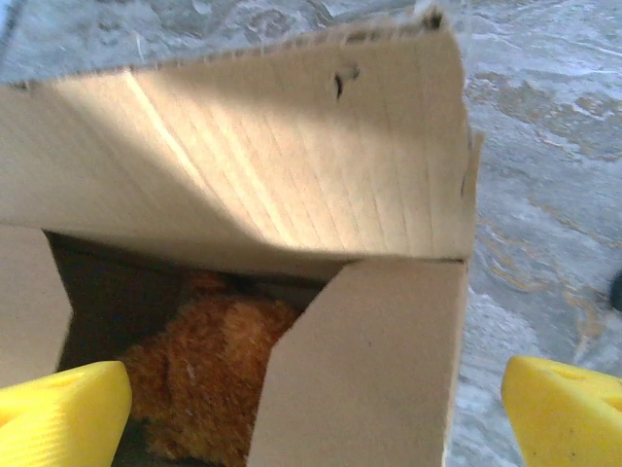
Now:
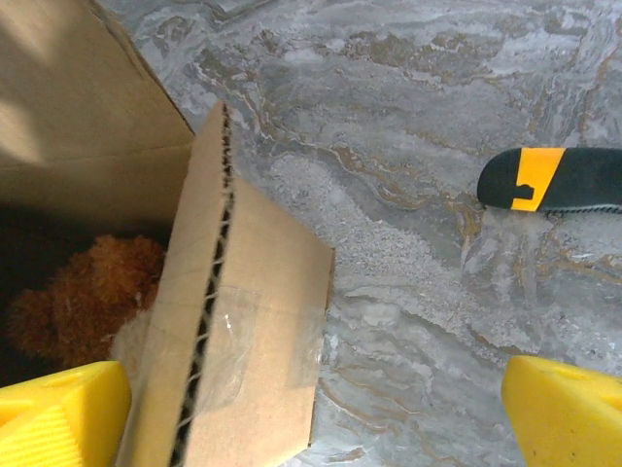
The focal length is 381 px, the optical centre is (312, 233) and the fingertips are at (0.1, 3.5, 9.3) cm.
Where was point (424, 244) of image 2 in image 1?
[531, 333]
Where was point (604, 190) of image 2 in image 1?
out of view
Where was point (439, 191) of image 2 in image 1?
[559, 278]
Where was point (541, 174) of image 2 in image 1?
out of view
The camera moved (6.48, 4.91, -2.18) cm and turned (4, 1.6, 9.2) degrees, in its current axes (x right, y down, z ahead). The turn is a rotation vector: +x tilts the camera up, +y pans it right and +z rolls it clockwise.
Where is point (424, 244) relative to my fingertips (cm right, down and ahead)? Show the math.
Same point in image 1: (531, 333)
Lens distortion: small
Without the rotation = (531, 333) rotated by (-4, -1.6, -9.2) degrees = (536, 324)
Disparity in x = 536 − 424 = 112 px
Pixels from centre = 536 − 312 = 224 px
Depth = (focal length × move right − pixels from centre × move ahead) ÷ disparity = (381 × 6.48 − 224 × (-2.18)) ÷ 112 = (2468.88 − (-488.32)) ÷ 112 = 2957.2 ÷ 112 = 26.4 cm
Right of the camera = (x − centre x) × depth ÷ focal length = (424 − 312) × 26.4 ÷ 381 = 7.8 cm
Down from the camera = (y − centre y) × depth ÷ focal length = (244 − 233) × 26.4 ÷ 381 = 0.8 cm
From the fingertips = (right, down, depth) − fingertips = (7.8, 0.8, 26.4) − (0.1, 3.5, 9.3) = (7.7, -2.7, 17.1) cm
Between the fingers? no
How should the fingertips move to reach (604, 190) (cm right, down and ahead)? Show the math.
Same point in image 1: out of view, so can't triangulate
Depth ≈ 20.9 cm
Right of the camera ≈ 16.3 cm
Down from the camera ≈ -2.4 cm
From the fingertips = (right, down, depth) − fingertips = (16.3, -2.4, 20.9) − (0.1, 3.5, 9.3) = (16.2, -5.9, 11.6) cm
Between the fingers? no
